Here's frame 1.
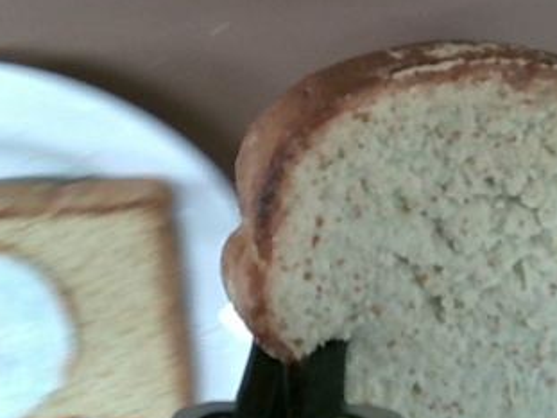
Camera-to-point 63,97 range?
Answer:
23.6 centimetres
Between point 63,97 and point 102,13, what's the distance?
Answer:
4.0 centimetres
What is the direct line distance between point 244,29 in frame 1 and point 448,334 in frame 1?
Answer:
15.4 centimetres
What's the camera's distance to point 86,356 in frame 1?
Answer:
27.7 centimetres
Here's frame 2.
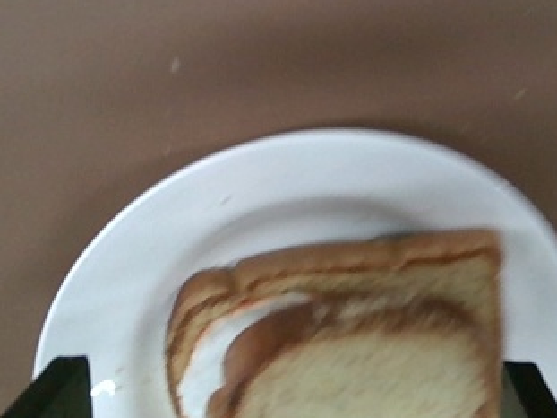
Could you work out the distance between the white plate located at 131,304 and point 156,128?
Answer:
6.9 centimetres
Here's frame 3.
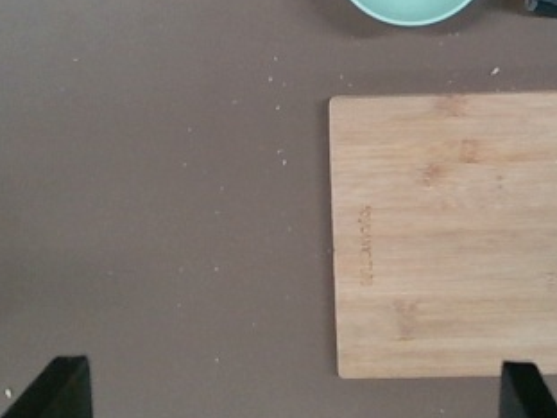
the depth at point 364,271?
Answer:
57.5 centimetres
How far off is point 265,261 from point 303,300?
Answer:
4.7 centimetres
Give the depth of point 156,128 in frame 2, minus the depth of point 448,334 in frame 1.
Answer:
12.0 centimetres
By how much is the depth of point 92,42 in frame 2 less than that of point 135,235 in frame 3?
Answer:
33.8 centimetres
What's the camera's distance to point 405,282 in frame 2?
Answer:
26.8 centimetres
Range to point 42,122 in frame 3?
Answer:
58.4 centimetres
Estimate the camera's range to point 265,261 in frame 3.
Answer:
59.5 centimetres
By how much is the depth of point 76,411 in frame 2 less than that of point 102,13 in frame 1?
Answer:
10.0 centimetres
